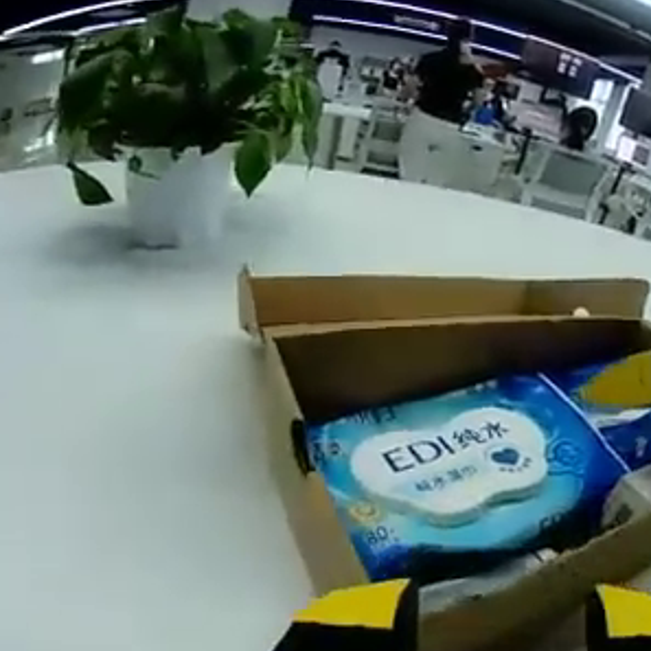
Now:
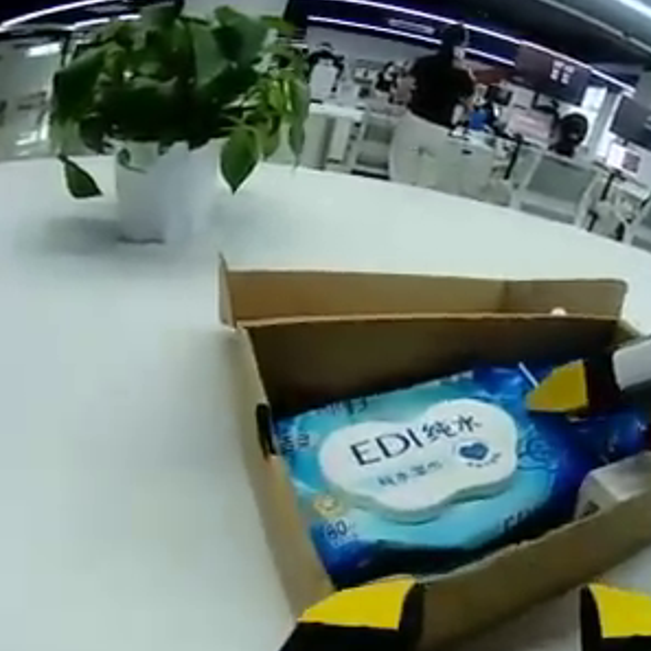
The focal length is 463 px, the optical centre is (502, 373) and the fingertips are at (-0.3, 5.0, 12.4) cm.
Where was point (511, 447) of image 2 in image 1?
[540, 452]
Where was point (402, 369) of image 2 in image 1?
[429, 376]
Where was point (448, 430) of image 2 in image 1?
[477, 437]
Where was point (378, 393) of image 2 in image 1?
[404, 402]
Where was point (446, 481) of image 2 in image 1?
[481, 485]
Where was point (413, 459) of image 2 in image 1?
[447, 464]
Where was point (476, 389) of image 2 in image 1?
[499, 397]
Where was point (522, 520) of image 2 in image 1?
[556, 522]
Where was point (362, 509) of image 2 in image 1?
[400, 514]
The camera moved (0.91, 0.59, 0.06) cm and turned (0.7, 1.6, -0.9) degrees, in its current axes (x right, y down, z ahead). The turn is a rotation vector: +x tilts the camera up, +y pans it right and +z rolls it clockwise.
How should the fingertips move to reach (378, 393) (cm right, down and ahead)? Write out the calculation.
Match in image 1: (404, 402)
Lens distortion: too large to triangulate
Estimated depth ≈ 27.6 cm
Right of the camera ≈ -7.6 cm
Down from the camera ≈ 1.2 cm
Offset = (right, down, depth) − fingertips = (-7.6, 1.2, 27.6) − (-0.3, 5.0, 12.4) = (-7.3, -3.8, 15.2) cm
Between the fingers? no
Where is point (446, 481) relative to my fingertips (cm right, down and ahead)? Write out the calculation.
Match in image 1: (481, 485)
Lens distortion: too large to triangulate
Estimated depth ≈ 21.7 cm
Right of the camera ≈ -2.7 cm
Down from the camera ≈ 5.2 cm
Offset = (right, down, depth) − fingertips = (-2.7, 5.2, 21.7) − (-0.3, 5.0, 12.4) = (-2.4, 0.2, 9.3) cm
Between the fingers? no
